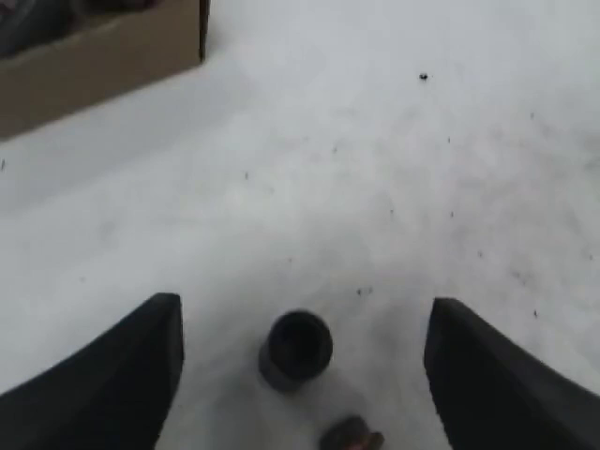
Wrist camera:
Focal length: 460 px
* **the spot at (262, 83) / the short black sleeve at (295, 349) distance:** 5 inches.
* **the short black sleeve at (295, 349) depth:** 5 inches.
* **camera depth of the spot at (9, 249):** 6 inches.
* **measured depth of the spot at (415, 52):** 9 inches.
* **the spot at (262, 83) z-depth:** 8 inches.
